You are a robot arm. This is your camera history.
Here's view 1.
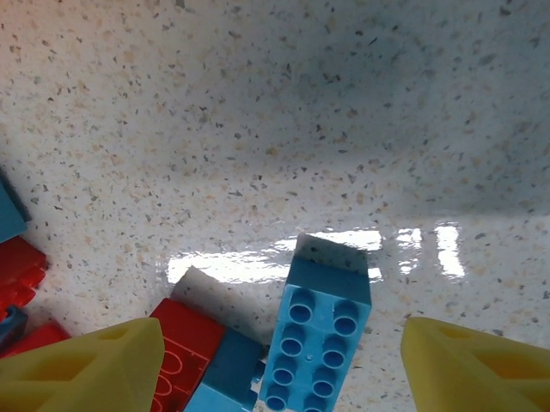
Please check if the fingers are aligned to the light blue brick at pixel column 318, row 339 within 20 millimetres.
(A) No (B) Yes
A
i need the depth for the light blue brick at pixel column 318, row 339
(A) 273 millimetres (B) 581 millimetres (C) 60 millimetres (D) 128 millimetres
D
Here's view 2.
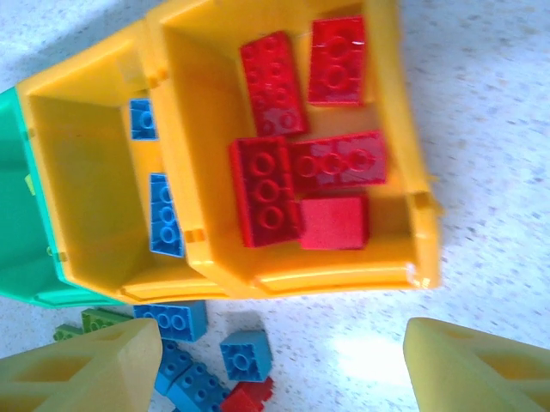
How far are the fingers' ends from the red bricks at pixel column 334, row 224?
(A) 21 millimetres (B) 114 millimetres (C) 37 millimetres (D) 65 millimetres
B
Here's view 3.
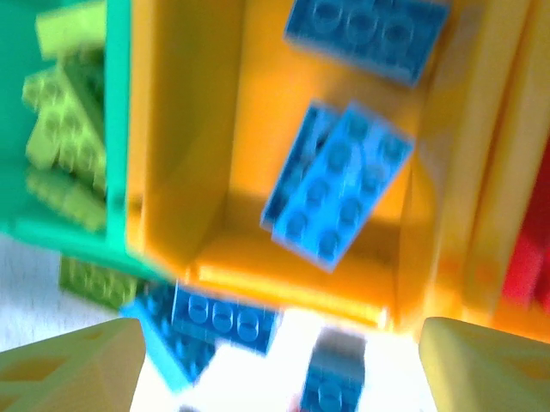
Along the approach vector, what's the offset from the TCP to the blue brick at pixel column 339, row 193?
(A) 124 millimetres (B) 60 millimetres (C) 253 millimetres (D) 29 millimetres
B
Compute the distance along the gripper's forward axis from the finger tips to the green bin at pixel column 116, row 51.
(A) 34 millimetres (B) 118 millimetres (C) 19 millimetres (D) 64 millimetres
D
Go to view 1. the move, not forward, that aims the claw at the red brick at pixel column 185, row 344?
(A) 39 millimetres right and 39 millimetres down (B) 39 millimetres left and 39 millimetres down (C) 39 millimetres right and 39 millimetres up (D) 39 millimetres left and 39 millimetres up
B
